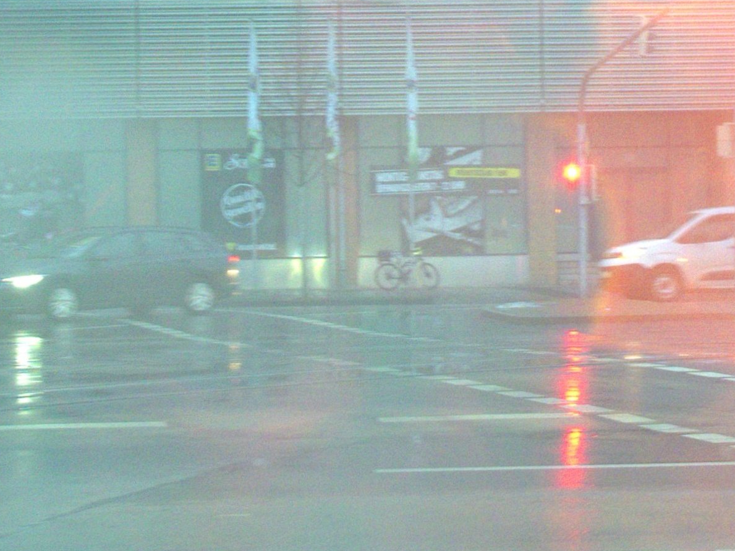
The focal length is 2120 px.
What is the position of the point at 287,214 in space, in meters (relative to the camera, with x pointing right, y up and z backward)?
(-2.14, 1.64, -56.82)

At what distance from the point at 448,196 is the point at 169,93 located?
313 inches

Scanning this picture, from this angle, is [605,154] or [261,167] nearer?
[605,154]

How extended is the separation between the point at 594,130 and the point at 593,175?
1090cm

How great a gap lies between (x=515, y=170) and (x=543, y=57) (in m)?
3.11

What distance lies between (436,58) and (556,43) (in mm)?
3208

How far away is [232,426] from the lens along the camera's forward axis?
5660 cm

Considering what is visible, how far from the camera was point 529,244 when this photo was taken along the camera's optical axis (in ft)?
187

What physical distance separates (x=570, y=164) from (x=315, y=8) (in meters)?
7.96

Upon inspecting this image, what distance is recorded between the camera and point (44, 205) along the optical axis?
56.7 metres

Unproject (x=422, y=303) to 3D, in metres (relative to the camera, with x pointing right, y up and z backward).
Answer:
(1.47, -0.75, -56.93)

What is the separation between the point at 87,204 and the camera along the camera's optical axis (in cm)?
5677

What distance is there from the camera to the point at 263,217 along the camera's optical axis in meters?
56.8

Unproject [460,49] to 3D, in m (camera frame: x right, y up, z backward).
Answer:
(2.47, 5.97, -56.22)

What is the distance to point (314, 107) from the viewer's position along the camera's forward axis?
5656cm

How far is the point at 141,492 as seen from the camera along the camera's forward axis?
11501 mm

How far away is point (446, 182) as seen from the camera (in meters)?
56.9

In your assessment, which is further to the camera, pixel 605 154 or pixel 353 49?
pixel 353 49

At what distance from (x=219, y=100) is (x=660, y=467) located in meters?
49.7

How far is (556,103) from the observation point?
2221 inches
